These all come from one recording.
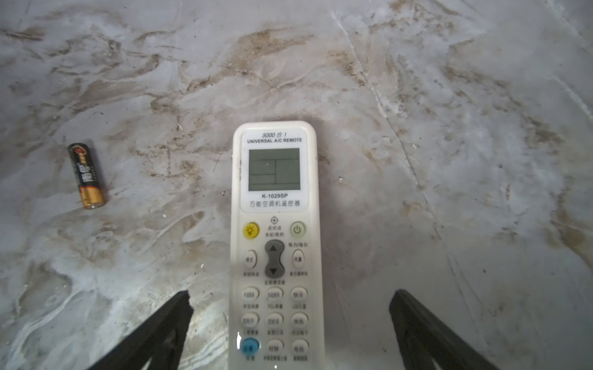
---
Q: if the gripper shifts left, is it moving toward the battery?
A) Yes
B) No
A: A) Yes
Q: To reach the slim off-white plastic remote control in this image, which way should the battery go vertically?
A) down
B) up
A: A) down
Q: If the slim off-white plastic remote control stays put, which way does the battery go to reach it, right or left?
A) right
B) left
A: A) right
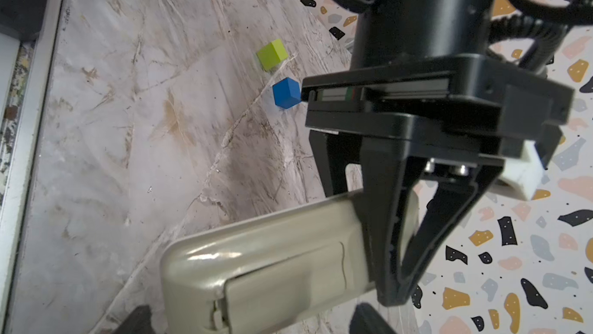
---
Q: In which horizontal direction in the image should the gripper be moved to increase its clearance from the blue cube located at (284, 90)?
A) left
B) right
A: A) left
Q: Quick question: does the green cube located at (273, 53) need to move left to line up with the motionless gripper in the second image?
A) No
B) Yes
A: B) Yes
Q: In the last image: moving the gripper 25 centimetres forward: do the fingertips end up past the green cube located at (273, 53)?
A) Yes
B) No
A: B) No
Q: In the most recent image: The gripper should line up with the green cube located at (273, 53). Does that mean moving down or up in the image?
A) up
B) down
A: A) up
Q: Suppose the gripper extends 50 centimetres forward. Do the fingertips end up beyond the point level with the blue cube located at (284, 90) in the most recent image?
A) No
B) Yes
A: B) Yes
